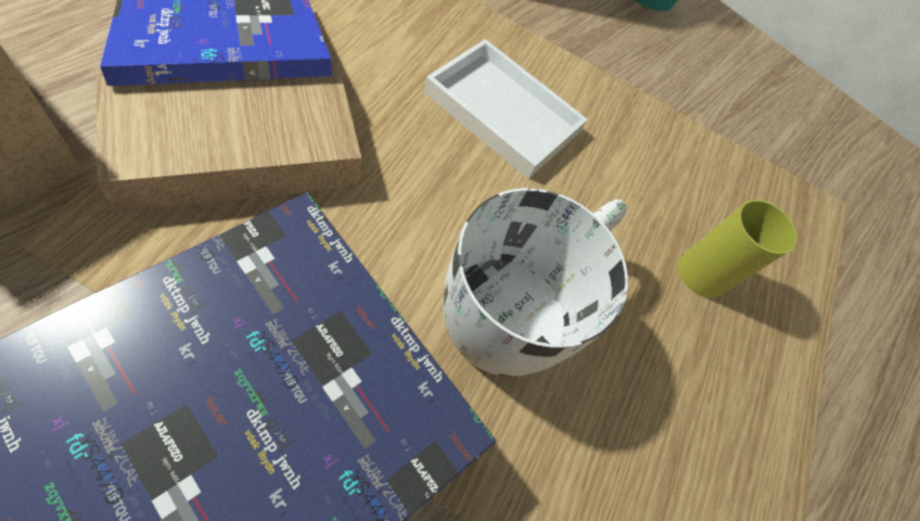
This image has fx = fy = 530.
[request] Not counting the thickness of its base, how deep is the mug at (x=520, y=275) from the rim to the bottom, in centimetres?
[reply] 6.2 cm
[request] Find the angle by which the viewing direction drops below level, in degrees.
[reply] 60 deg
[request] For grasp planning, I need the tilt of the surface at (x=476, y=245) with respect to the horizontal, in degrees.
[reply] 83 deg
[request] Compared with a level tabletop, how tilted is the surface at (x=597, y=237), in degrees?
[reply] 90 deg
